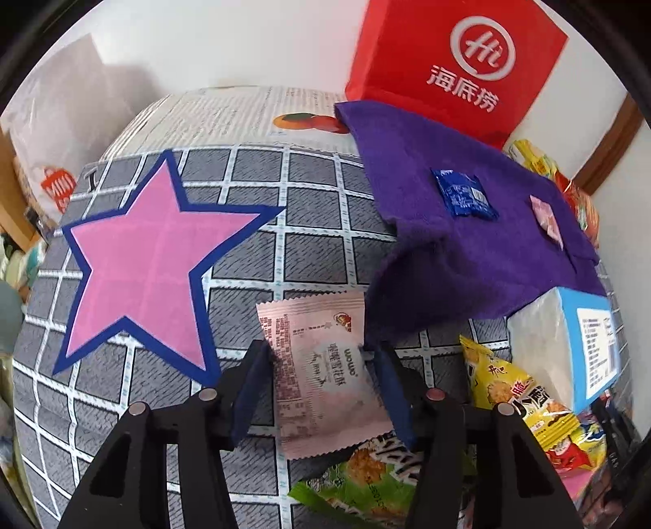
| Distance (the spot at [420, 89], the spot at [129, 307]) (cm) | 32.9 |
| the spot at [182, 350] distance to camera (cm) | 11.1 |
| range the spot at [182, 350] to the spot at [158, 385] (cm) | 2.4 |
